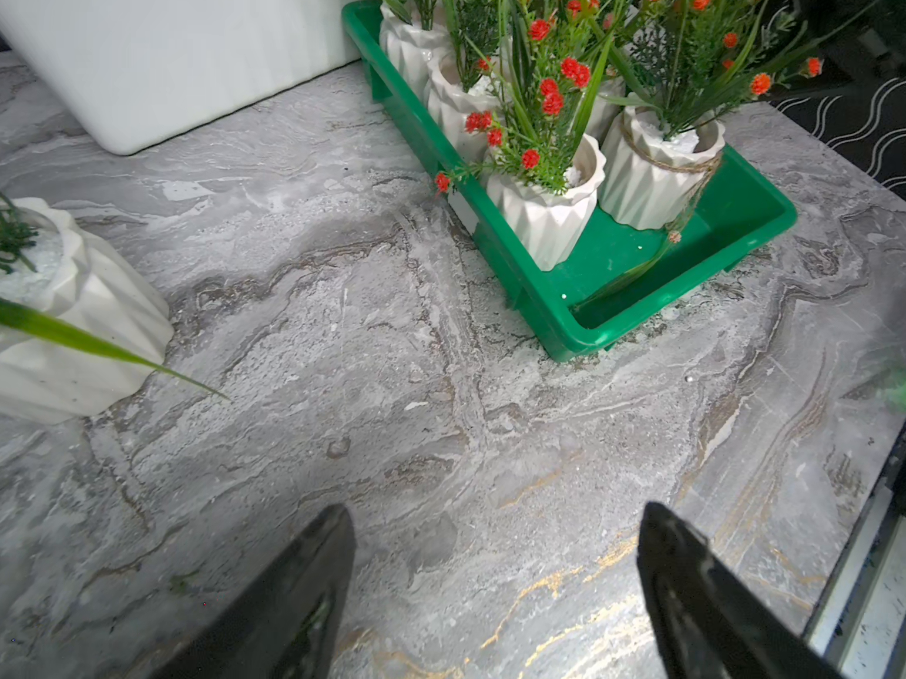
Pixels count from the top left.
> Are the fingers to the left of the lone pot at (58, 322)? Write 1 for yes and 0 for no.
0
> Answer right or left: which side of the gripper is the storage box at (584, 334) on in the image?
right
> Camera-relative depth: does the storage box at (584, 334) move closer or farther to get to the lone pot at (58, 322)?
closer
